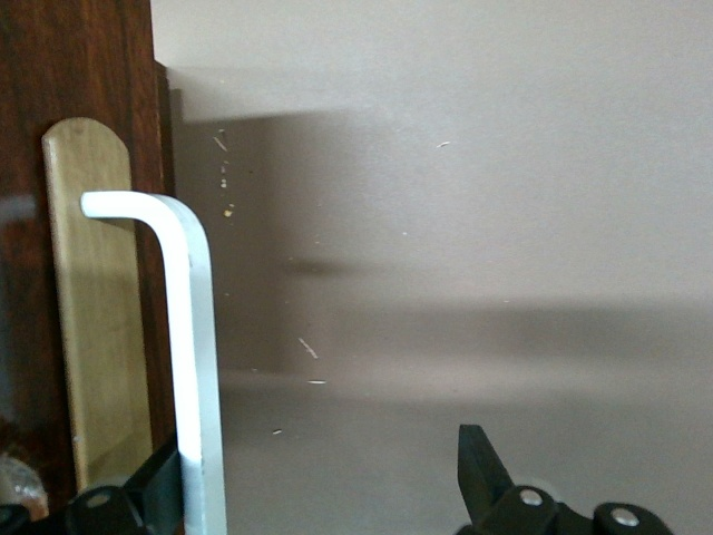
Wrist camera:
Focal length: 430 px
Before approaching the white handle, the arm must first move 39 mm to the left and 77 mm up.
